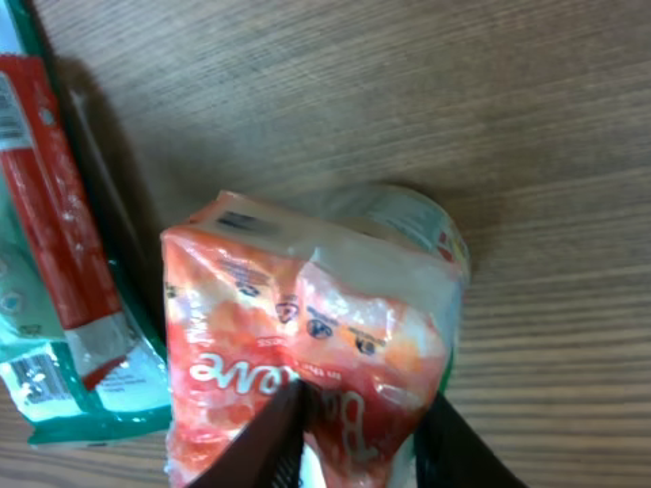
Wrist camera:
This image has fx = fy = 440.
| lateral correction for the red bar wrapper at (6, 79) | left |
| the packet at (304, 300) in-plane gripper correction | 0.010m to the left, 0.028m up |
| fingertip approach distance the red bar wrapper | 0.123m |
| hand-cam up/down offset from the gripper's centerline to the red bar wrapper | 0.058m up |
